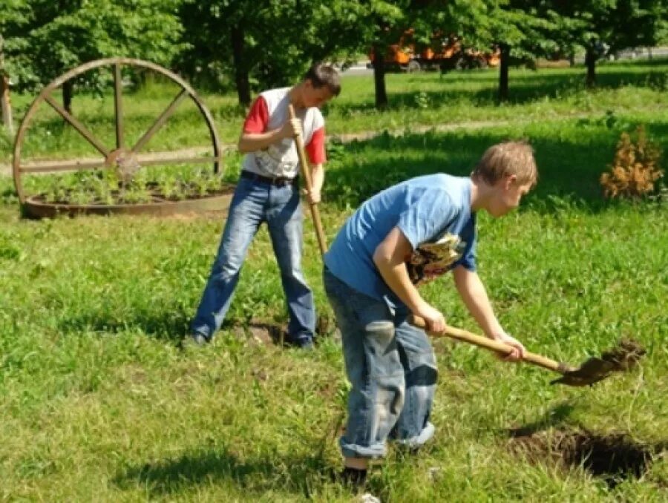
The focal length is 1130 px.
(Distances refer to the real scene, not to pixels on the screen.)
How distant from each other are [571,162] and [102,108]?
1411cm

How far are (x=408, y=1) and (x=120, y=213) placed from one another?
12.3 m

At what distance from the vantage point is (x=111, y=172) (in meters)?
10.6

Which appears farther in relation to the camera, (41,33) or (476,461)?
(41,33)

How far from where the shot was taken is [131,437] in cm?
457

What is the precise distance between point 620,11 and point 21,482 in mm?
20439

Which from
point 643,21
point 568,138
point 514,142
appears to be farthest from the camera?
point 643,21

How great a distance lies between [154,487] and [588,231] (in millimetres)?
4779

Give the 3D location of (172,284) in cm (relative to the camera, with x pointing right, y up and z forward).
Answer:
(-101, -21, 710)

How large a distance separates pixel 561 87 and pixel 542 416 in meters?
19.8

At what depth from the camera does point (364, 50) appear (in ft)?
69.1

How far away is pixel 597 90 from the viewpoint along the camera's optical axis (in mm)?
21266

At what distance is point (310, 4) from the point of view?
66.5 ft

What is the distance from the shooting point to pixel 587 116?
16.7 meters

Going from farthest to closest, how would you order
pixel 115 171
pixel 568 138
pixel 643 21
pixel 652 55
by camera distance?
pixel 652 55 > pixel 643 21 > pixel 568 138 > pixel 115 171

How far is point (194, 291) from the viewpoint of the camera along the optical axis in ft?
22.4

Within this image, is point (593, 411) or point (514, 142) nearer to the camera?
point (514, 142)

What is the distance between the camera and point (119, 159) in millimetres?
10680

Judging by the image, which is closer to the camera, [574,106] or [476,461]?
[476,461]

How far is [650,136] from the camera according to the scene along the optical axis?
12.9 metres

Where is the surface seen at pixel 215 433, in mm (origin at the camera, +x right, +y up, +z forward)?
(-481, -740, 4598)

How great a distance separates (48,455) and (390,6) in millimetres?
16595

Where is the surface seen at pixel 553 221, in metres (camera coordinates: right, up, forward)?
(1.64, 0.22, 8.46)
